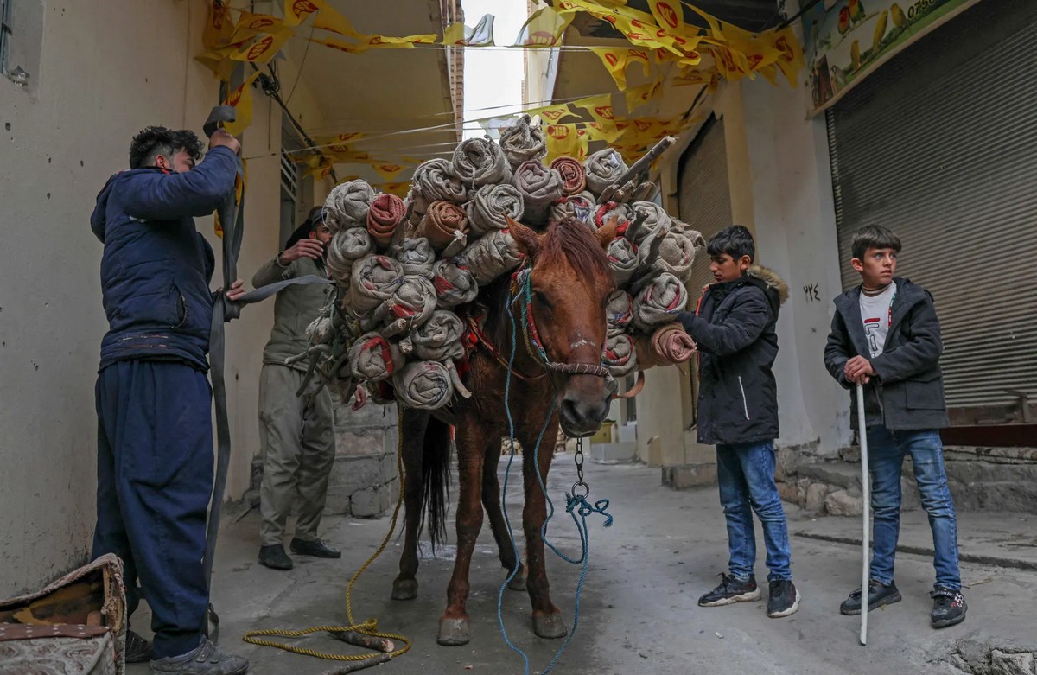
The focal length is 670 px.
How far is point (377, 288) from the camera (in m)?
2.791
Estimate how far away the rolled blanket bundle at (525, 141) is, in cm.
310.7
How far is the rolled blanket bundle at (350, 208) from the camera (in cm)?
293.8
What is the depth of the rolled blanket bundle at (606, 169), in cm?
321.3
